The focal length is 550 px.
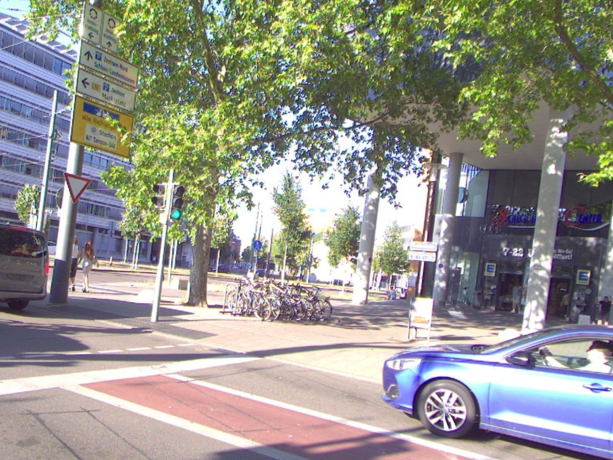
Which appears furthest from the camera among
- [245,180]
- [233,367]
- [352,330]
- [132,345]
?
[352,330]

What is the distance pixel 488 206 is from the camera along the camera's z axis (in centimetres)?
4028

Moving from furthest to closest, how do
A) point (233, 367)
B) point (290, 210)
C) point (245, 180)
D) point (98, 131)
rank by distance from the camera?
1. point (290, 210)
2. point (245, 180)
3. point (98, 131)
4. point (233, 367)

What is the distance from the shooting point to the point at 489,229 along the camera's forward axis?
131 ft

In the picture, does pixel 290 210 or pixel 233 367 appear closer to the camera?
pixel 233 367

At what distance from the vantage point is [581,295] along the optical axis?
3254 centimetres

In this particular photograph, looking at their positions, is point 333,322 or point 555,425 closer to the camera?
point 555,425

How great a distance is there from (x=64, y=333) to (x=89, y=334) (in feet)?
1.69

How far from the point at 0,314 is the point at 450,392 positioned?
922 centimetres

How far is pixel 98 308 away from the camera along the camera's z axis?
45.9 feet

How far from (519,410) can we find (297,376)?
3.71 metres

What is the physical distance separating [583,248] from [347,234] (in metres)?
17.6

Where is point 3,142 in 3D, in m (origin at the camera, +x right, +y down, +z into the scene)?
(-35.88, -10.10, 62.14)

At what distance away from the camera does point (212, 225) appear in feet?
50.7

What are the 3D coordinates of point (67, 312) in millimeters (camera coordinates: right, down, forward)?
(-5965, 1954, 13030)

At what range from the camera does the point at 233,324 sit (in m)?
13.7

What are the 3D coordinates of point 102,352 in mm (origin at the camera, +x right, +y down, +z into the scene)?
(-3313, 1892, 8465)

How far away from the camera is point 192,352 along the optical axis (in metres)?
9.75

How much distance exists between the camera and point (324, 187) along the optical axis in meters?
18.2

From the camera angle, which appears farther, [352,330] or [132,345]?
[352,330]

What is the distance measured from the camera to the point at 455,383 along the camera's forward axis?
252 inches

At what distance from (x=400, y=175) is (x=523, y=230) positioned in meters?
19.0

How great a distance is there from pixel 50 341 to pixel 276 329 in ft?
20.8
